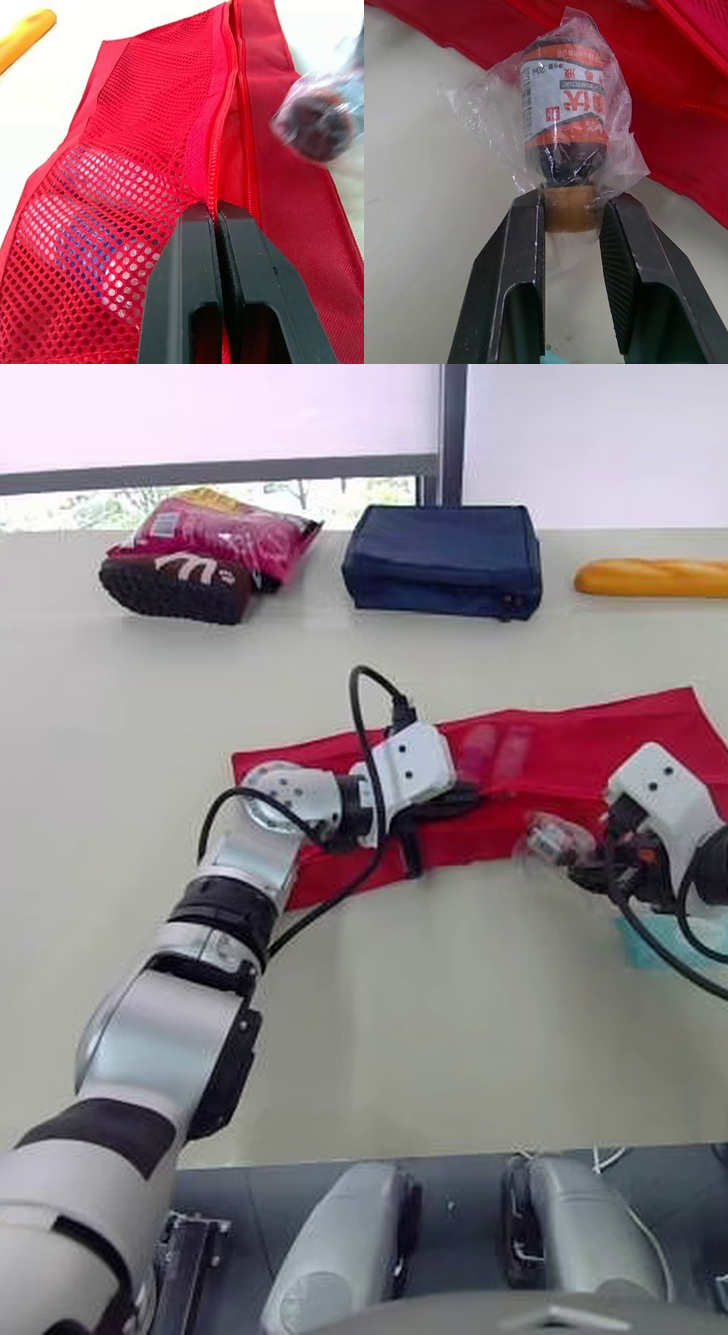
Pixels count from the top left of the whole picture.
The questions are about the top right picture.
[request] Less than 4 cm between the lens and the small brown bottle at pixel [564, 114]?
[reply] No.
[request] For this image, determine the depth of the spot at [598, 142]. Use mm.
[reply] 86 mm.
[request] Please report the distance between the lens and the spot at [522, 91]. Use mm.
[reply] 92 mm.
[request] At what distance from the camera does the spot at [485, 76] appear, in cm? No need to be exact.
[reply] 11 cm.
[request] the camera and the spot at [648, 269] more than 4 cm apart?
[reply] Yes.
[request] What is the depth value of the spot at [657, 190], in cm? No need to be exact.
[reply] 11 cm.
